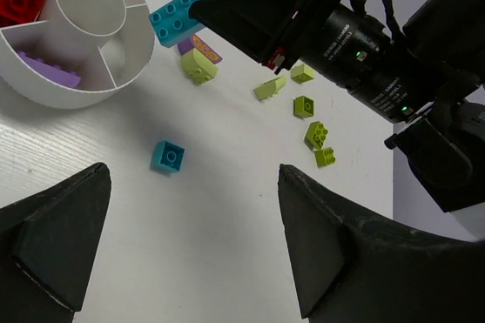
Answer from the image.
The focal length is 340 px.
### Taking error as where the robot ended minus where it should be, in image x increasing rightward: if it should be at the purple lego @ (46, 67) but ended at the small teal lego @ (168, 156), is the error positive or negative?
positive

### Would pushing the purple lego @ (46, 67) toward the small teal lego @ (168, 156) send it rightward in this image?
yes

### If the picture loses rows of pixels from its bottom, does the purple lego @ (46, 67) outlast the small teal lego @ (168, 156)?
yes

